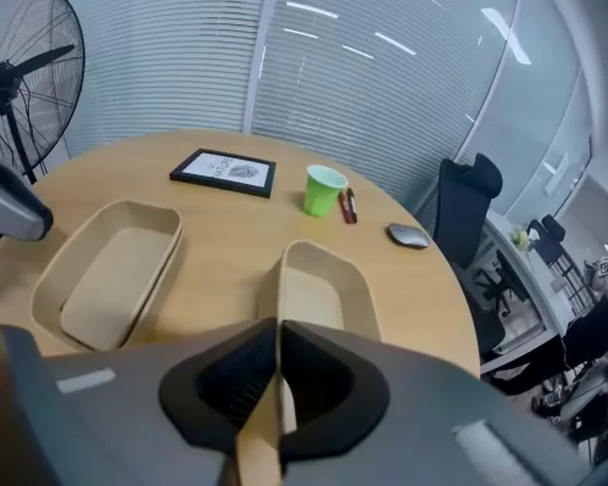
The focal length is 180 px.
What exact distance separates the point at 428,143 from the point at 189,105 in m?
1.117

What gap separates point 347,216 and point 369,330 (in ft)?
0.811

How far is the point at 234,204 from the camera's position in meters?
0.300

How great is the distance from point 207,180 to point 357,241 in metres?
0.301

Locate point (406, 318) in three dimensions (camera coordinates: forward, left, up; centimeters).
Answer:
(24.4, -14.8, -10.9)

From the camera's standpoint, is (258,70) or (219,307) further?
(258,70)

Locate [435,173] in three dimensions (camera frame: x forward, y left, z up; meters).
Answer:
(0.924, -0.771, 0.386)

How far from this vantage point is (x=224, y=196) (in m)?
0.305

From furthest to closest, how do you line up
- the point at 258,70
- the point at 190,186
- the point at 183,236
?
the point at 258,70 → the point at 190,186 → the point at 183,236

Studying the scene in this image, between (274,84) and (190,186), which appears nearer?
(190,186)

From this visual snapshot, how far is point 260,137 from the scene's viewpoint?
59.9 centimetres

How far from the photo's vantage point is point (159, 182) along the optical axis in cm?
27.7

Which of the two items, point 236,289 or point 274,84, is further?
point 274,84

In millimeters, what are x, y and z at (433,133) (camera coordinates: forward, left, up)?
(746, -660, 529)

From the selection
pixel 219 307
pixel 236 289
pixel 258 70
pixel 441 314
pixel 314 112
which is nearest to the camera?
pixel 219 307

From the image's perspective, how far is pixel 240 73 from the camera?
0.491 metres

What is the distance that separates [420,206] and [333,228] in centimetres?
105.0

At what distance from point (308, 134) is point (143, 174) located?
649mm

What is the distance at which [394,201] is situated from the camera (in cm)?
52.2

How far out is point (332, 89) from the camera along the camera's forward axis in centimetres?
58.9

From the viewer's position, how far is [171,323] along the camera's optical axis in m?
0.147

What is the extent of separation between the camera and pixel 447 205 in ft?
2.609

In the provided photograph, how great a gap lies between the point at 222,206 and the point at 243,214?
0.134 feet
